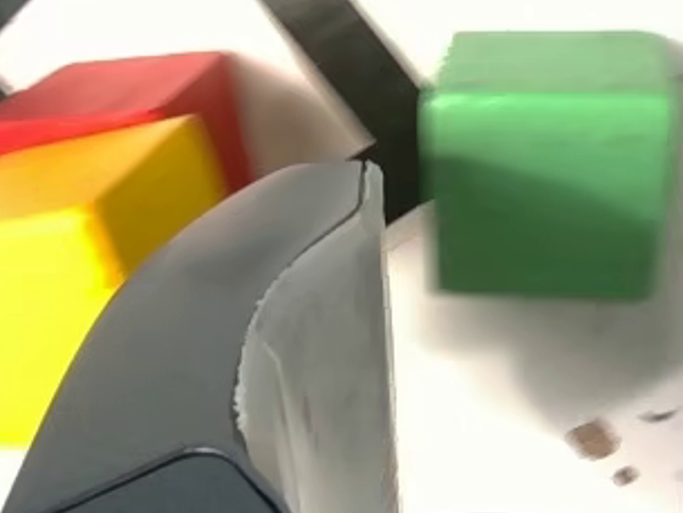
The green cube seen at (547, 128) or the matte red cube seen at (108, 95): which one is nearer the camera?
The green cube.
Would a 86 millimetres slot accommodate the green cube seen at (547, 128) widthwise?
Yes.
Work out how far the yellow cube seen at (5, 269) is from the camera's viewpoint. I need it in millimetres.
126 millimetres.
